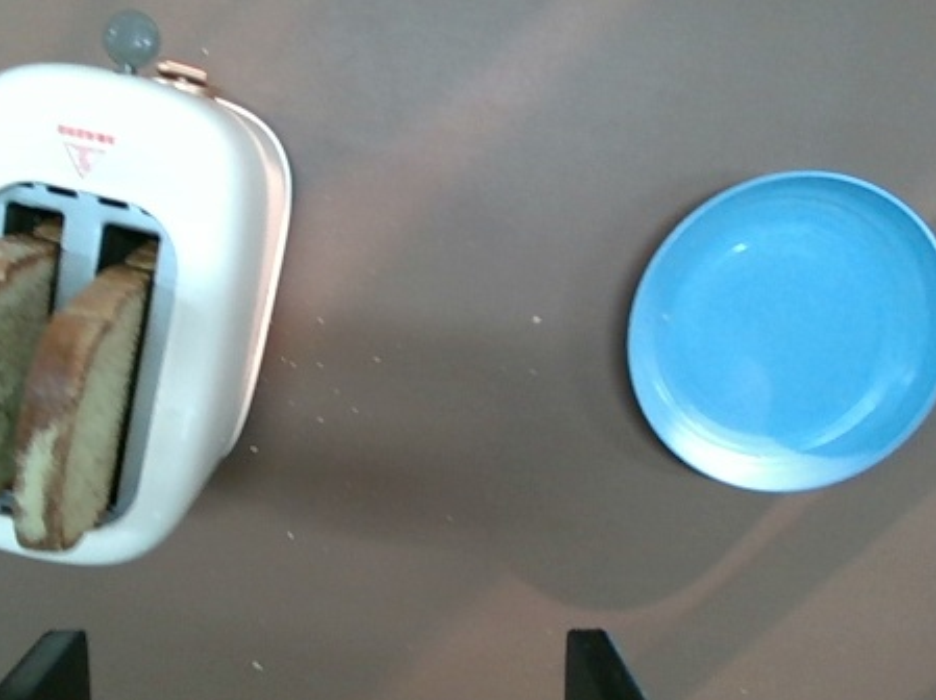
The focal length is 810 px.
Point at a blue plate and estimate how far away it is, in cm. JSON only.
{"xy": [795, 319], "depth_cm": 50.8}
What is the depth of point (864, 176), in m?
0.495
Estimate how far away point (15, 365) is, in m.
0.333
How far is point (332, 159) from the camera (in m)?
0.494
